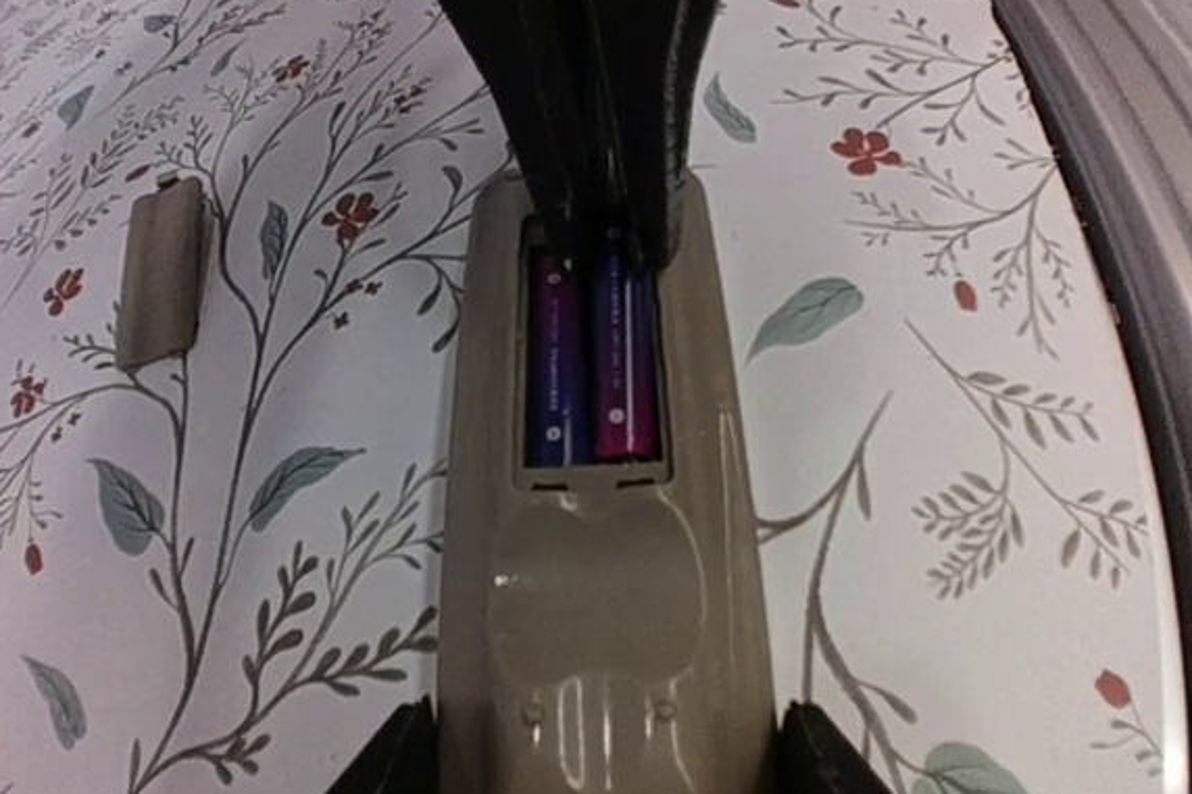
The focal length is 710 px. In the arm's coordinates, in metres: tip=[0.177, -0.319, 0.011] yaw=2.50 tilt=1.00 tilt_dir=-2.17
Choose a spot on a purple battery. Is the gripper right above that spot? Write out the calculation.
Purple battery: pixel (626, 299)
Where the gripper would land: (607, 737)
Error right in the picture: about 0.005 m
Error up in the picture: about 0.067 m
Picture right, in the arm's axes = (cos(yaw), sin(yaw)) = (cos(2.50), sin(2.50)) = (-0.801, 0.598)
Picture up, in the arm's axes = (-sin(yaw), cos(yaw)) = (-0.598, -0.801)
Move = error right * picture right + error up * picture up = 0.005 * (-0.801, 0.598) + 0.067 * (-0.598, -0.801) = (-0.044, -0.051) m
New position = tip + move = (0.177, -0.319) + (-0.044, -0.051) = (0.133, -0.370) m
Distance to move = sqrt((-0.044)^2 + (-0.051)^2) = 0.067 m
Lined up (within 0.02 m)? 0.067 >= 0.02, so no
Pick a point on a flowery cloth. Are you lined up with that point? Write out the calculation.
Flowery cloth: pixel (190, 544)
Where the gripper would land: (607, 737)
Error right in the picture: about -0.084 m
Error up in the picture: about 0.032 m
Picture right, in the arm's axes = (cos(yaw), sin(yaw)) = (cos(2.50), sin(2.50)) = (-0.801, 0.598)
Picture up, in the arm's axes = (-sin(yaw), cos(yaw)) = (-0.598, -0.801)
Move = error right * picture right + error up * picture up = -0.084 * (-0.801, 0.598) + 0.032 * (-0.598, -0.801) = (0.048, -0.076) m
New position = tip + move = (0.177, -0.319) + (0.048, -0.076) = (0.225, -0.395) m
Distance to move = sqrt(0.048^2 + (-0.076)^2) = 0.090 m
Lined up (within 0.02 m)? 0.090 >= 0.02, so no
